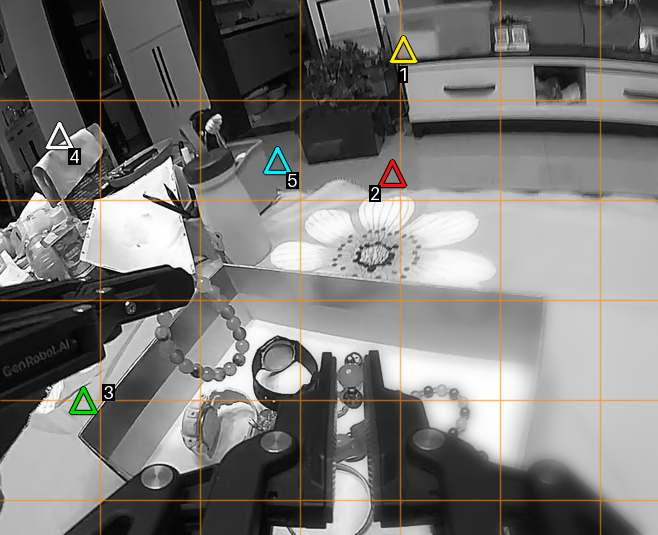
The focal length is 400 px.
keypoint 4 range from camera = 2.90 metres
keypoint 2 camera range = 1.61 metres
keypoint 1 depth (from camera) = 1.57 metres
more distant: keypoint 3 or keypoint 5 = keypoint 5
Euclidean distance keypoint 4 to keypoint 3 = 3.66 metres
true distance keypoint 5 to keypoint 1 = 0.92 metres
